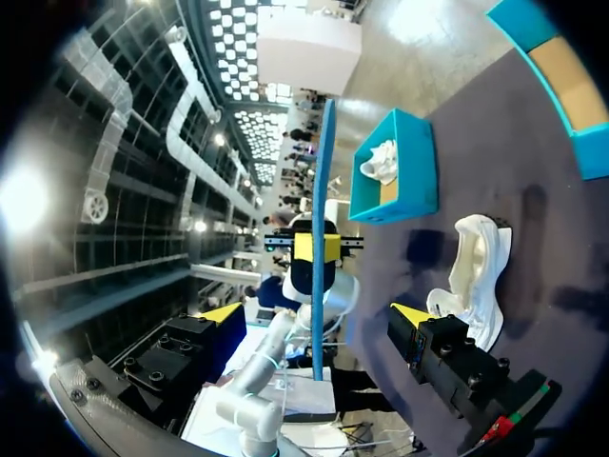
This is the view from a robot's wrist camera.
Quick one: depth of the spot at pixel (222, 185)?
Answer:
It's about 7.03 m away.
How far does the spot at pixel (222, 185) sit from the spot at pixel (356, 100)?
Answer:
Estimated: 5.75 m.
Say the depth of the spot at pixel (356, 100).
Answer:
I'd estimate 3.80 m.
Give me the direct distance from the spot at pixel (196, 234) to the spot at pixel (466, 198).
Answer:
Best guess: 7.62 m.
